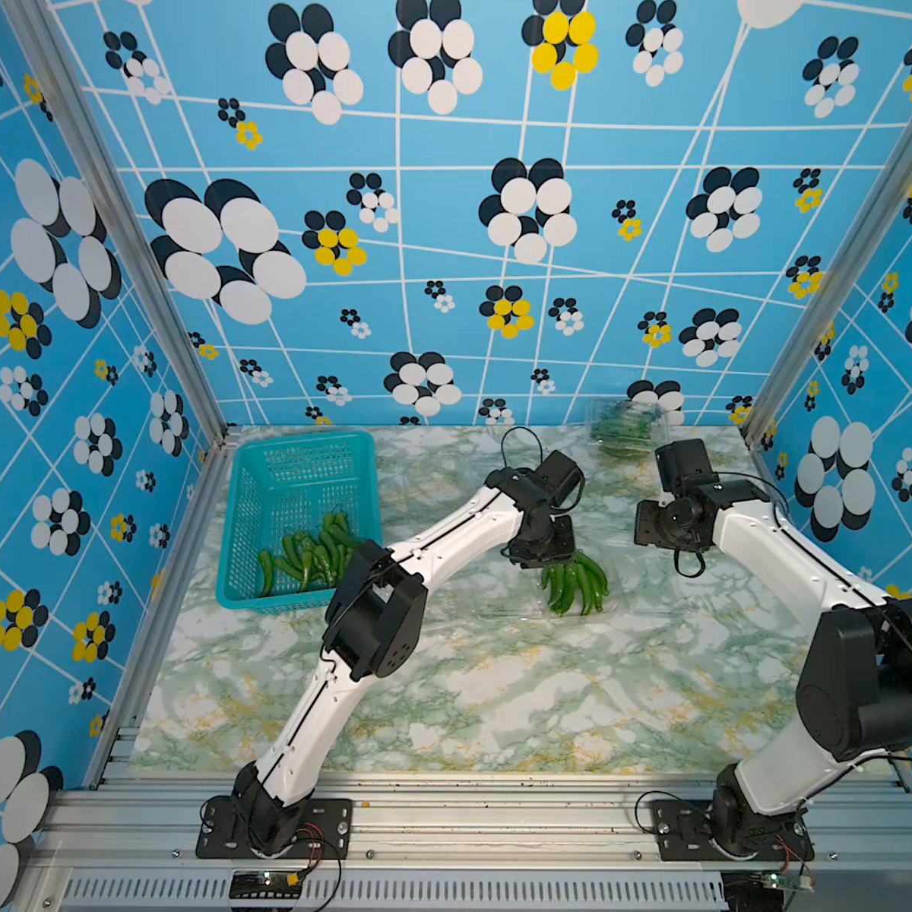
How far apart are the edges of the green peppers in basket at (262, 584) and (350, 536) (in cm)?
17.2
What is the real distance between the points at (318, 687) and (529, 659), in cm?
40.0
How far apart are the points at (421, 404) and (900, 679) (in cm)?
93.5
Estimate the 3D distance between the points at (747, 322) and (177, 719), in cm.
119.6
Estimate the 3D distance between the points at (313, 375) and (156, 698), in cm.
65.9
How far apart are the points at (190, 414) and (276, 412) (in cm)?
17.5
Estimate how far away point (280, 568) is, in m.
1.00
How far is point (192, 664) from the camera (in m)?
0.91
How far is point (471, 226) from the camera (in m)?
0.93
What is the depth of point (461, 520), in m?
0.65
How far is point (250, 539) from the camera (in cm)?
100.0
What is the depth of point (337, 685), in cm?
60.7
